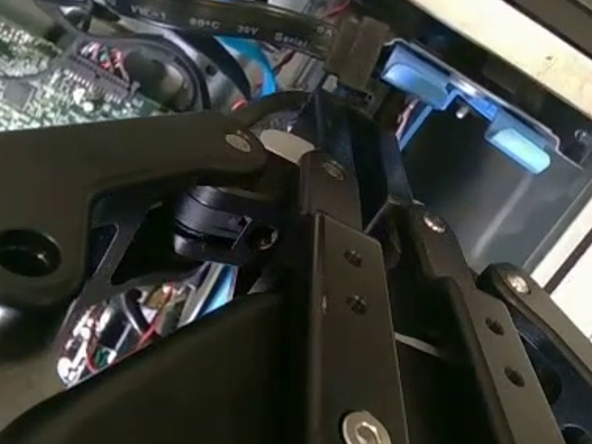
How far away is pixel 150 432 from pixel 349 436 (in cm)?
2.1

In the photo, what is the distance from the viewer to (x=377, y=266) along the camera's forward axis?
98 mm

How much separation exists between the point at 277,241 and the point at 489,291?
0.041 m

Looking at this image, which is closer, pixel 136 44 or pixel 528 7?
pixel 528 7

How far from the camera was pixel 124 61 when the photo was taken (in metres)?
0.285

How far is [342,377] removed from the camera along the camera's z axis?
7.5 cm

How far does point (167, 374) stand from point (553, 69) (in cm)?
10.8

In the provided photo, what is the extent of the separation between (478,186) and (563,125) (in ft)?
0.193

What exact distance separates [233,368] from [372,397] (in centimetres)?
1.7

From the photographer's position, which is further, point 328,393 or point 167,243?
point 167,243

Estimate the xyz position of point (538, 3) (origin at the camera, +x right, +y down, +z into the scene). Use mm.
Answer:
(53, -47, 129)

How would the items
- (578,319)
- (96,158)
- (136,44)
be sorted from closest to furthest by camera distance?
1. (96,158)
2. (136,44)
3. (578,319)

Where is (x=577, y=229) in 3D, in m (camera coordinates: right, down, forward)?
(0.070, 0.002, 0.151)

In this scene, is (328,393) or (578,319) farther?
(578,319)

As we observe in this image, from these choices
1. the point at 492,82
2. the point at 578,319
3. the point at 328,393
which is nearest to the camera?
the point at 328,393

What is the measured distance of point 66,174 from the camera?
0.283ft

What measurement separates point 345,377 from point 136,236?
5.0cm

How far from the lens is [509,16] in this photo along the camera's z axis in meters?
0.130

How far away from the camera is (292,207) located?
0.366 feet

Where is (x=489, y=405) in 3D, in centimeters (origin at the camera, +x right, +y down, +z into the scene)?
(2.5, 2.4, 8.1)

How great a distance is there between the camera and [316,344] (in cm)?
7.7

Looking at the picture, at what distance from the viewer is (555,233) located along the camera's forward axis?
156mm

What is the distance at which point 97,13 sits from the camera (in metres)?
0.276
